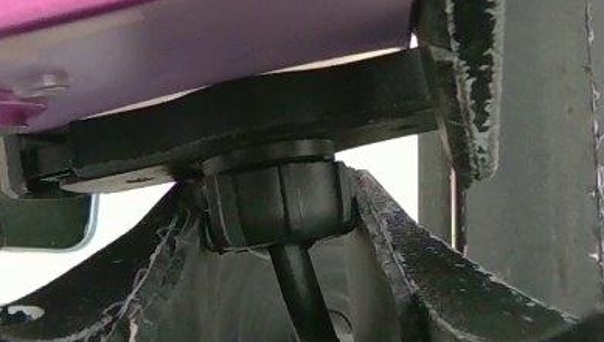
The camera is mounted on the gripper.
How far off is pixel <295, 126> from whoever took this picture?
[A] 21.4 cm
[B] 10.5 cm
Answer:
B
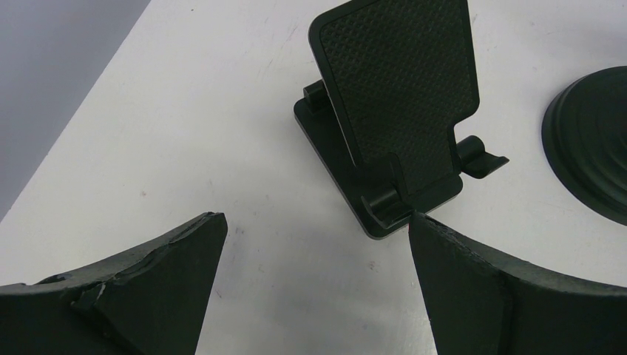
How far off is pixel <402, 116> from whoever took this picture?
[A] 15.0 cm
[B] 8.5 cm
[C] 26.5 cm
Answer:
A
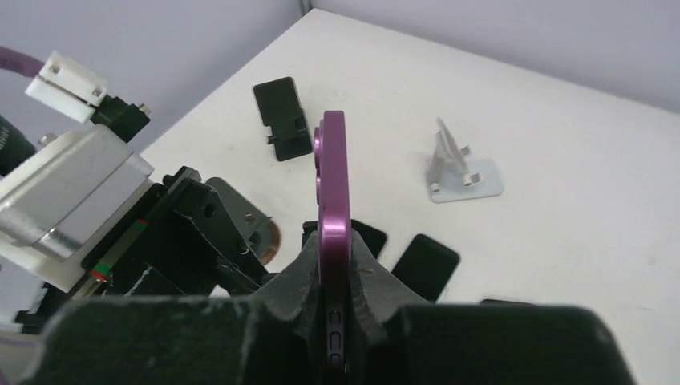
How far off is pixel <636, 80> from whoever took this picture?
[A] 37.6 cm
[B] 56.8 cm
Answer:
B
